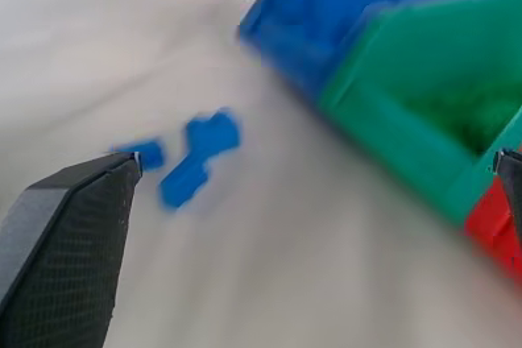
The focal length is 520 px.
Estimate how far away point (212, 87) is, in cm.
37.6
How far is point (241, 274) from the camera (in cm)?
23.4
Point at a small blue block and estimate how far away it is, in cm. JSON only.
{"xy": [181, 183], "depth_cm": 26.8}
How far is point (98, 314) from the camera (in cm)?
7.8
